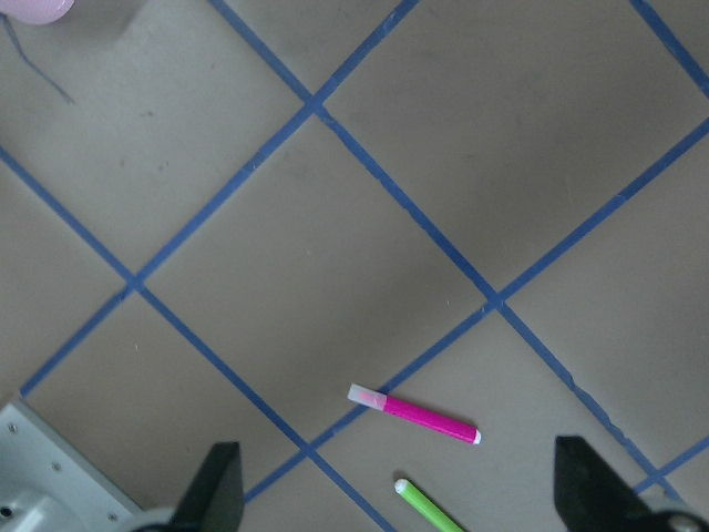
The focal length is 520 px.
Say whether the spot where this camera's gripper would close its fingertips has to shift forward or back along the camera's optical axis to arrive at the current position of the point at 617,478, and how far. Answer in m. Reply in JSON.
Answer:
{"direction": "back", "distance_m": 0.040}

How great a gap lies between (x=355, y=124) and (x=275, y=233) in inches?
4.73

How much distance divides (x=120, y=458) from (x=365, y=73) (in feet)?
1.501

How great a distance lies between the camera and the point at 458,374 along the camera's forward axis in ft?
1.599

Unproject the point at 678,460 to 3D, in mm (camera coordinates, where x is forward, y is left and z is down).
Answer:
(488, -307, 185)

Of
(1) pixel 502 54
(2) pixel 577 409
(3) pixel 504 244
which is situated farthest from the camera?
(2) pixel 577 409

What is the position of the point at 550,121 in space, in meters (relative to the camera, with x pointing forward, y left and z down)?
(0.428, -0.160, -0.120)

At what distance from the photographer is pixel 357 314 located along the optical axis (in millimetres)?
482

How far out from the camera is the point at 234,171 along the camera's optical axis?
0.460 meters

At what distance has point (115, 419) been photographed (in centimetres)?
53.0

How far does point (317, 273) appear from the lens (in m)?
0.476

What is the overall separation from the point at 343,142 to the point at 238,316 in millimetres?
191

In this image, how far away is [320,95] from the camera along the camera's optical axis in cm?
43.9

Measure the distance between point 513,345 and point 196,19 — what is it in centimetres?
39.8

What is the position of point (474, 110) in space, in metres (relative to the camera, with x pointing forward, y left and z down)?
(0.431, -0.099, -0.130)

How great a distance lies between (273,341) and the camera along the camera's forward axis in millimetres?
496

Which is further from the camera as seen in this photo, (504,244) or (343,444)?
(343,444)

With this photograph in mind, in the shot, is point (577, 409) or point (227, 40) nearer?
point (227, 40)

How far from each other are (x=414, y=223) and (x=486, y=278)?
82mm

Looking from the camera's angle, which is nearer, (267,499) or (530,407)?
(530,407)

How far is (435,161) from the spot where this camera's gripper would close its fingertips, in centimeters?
32.5

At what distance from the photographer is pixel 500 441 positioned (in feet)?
1.641

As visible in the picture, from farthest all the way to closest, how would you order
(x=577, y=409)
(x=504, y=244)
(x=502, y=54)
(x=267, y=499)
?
(x=267, y=499) → (x=577, y=409) → (x=504, y=244) → (x=502, y=54)

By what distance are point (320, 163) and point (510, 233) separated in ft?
0.581

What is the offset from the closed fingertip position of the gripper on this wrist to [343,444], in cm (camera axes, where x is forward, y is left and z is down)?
(35.5, 2.5, 12.1)

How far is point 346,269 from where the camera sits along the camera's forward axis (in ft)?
1.550

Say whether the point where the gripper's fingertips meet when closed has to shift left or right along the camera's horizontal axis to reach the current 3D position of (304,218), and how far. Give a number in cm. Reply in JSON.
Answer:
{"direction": "left", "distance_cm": 5.9}
